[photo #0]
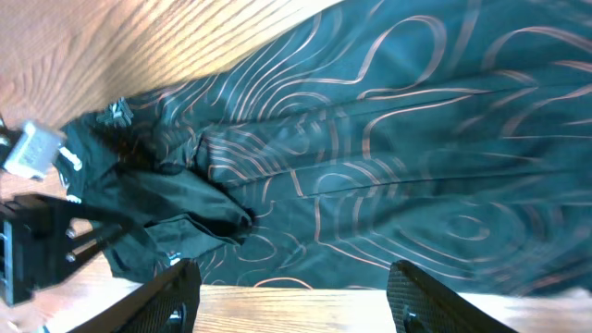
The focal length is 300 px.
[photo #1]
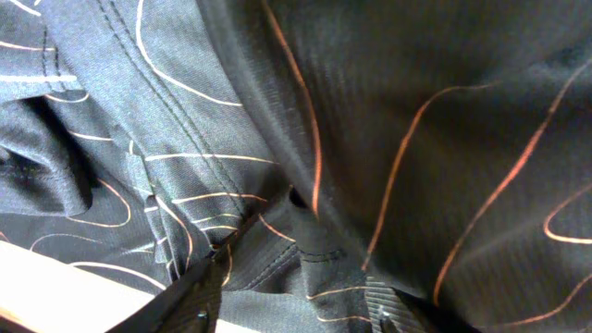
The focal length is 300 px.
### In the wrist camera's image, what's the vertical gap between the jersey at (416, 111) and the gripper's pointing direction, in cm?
up 5.4

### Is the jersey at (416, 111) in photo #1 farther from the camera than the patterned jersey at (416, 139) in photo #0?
no

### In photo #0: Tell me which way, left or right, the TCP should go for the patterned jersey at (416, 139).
right

